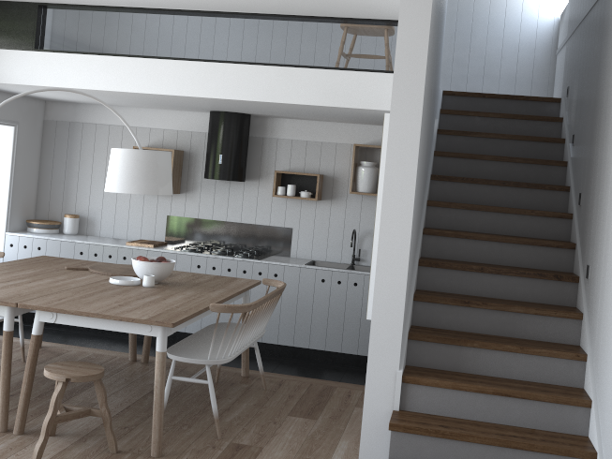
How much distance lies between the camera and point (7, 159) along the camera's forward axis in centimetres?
834

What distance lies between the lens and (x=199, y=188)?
337 inches

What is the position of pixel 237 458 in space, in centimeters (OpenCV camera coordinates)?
(-38, 128, 473)

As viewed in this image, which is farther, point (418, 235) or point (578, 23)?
point (578, 23)

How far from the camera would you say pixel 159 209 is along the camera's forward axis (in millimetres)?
8660

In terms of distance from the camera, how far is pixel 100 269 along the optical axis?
6216 millimetres

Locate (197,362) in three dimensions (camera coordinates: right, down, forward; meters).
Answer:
(-0.65, 0.79, 5.01)

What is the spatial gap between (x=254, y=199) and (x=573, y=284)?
3.97 metres

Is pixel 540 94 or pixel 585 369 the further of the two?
pixel 540 94

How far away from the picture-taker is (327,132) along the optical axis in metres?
8.31

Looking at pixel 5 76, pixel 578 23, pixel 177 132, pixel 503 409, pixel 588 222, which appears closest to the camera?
pixel 503 409

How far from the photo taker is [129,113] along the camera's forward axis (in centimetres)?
868

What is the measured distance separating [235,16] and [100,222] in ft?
10.5

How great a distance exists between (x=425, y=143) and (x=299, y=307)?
308 cm

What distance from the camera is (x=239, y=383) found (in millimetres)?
6314

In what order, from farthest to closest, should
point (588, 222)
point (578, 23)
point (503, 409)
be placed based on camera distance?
1. point (578, 23)
2. point (588, 222)
3. point (503, 409)

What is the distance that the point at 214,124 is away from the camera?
8.10 m

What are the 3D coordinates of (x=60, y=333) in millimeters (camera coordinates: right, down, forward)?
(-2373, 1007, 8059)

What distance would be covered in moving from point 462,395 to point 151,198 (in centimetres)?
495

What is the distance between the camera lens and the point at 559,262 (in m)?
5.50

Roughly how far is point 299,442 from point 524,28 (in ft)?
15.7

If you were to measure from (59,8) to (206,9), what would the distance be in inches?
52.3
